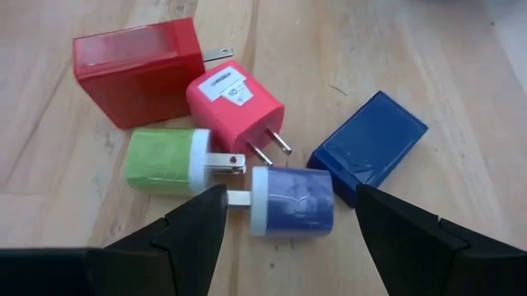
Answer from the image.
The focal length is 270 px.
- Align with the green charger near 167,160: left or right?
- Left
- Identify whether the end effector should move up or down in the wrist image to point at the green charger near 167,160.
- Up
